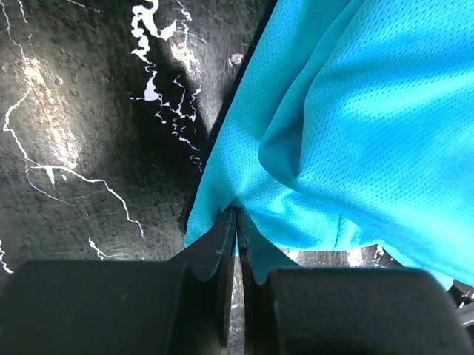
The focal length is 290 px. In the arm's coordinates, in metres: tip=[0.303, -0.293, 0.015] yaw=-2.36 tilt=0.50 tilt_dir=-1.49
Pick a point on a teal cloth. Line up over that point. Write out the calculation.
Teal cloth: pixel (343, 149)
Where the gripper would land: (231, 212)
Gap right in the picture ~ 0.030 m
Gap up in the picture ~ 0.047 m
Picture right, in the arm's axes = (cos(yaw), sin(yaw)) = (cos(-2.36), sin(-2.36)) = (-0.710, -0.704)
Picture up, in the arm's axes = (-sin(yaw), cos(yaw)) = (0.704, -0.710)
Move = gap right * picture right + gap up * picture up = 0.030 * (-0.710, -0.704) + 0.047 * (0.704, -0.710) = (0.012, -0.054) m
Target = tip + move = (0.303, -0.293) + (0.012, -0.054) = (0.315, -0.347) m
Length of the move = sqrt(0.012**2 + (-0.054)**2) = 0.055 m
Lined up before moving (within 0.02 m)? 0.055 >= 0.02, so no
